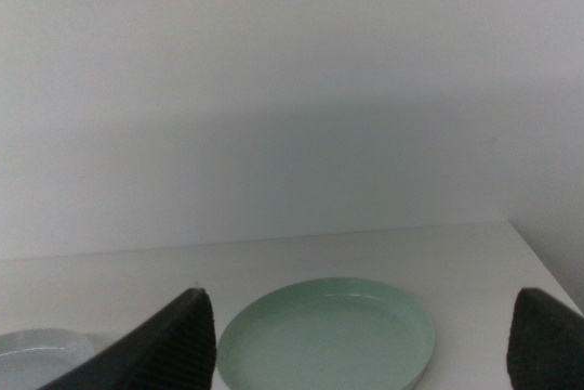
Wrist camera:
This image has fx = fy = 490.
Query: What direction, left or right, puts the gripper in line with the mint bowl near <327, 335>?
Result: My answer: left.
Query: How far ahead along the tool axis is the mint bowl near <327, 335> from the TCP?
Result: About 0.281 meters.
